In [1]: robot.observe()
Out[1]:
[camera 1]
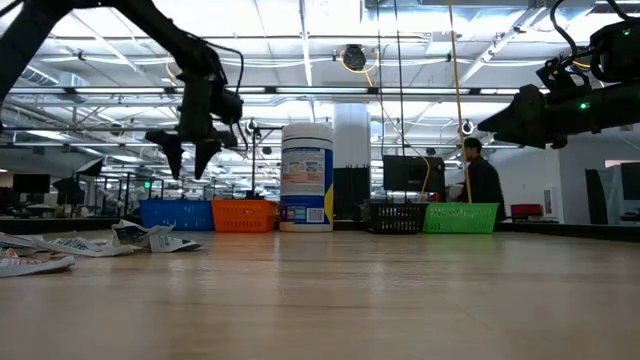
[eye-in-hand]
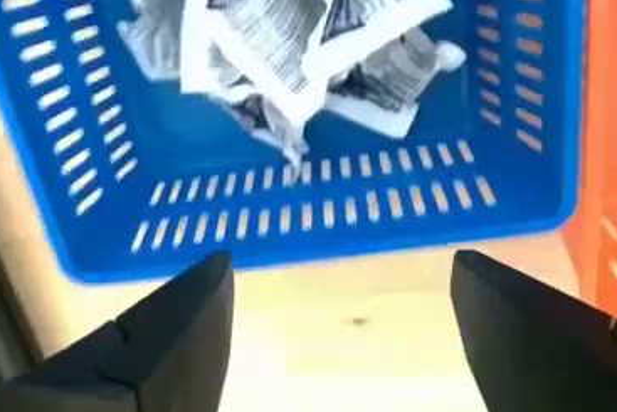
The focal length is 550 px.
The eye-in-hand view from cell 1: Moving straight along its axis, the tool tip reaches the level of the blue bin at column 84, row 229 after 54mm.
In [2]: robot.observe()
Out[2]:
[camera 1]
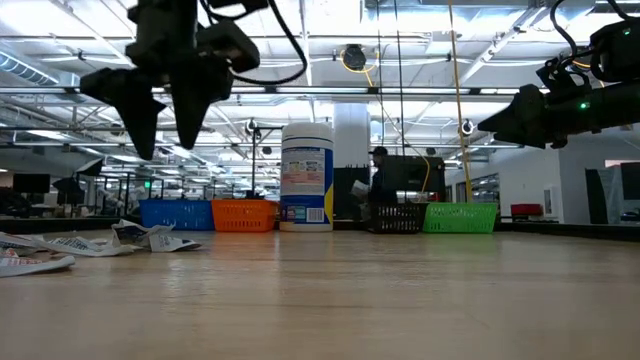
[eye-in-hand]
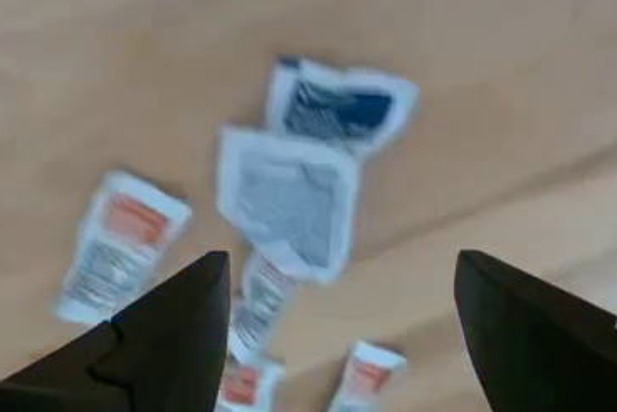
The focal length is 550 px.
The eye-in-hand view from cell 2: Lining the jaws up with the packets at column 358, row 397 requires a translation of 19mm right and 114mm down.
